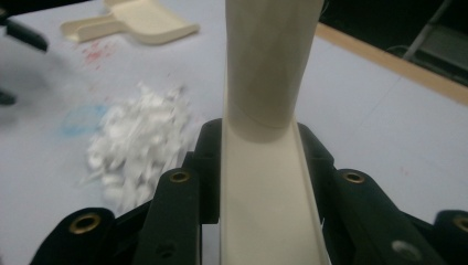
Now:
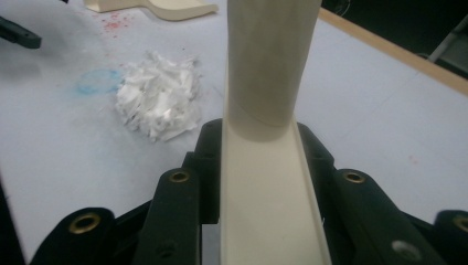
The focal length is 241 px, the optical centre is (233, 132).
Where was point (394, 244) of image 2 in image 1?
on the gripper
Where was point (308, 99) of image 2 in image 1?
[297, 117]
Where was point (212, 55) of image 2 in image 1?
[198, 79]
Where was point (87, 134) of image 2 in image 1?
[77, 178]
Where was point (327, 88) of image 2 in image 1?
[314, 103]
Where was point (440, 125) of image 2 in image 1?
[427, 130]
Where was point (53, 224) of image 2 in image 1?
out of view
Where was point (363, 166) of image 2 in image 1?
hidden
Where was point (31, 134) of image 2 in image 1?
[18, 185]
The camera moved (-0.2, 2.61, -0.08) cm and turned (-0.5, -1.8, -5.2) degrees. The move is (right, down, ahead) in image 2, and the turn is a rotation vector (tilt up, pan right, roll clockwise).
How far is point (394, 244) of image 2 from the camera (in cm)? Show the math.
Match in image 1: it moves with the camera, so can't triangulate
Estimated depth ≈ 5.0 cm
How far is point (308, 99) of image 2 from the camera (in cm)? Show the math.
Match in image 1: (297, 117)
Lens distortion: small
With the camera's turn undone = (297, 117) rotated by (0.5, 1.8, 5.2) degrees = (306, 121)
Parallax in y = 121 - 99 = 22 px
Pixels from centre = 121 - 132 = -11 px
Depth = (focal length × move down - pixels from centre × move ahead) / parallax = (241 × 2.61 - (-11) × (-0.08)) / 22 = (629.01 - 0.88) / 22 = 628.13 / 22 = 28.6 cm
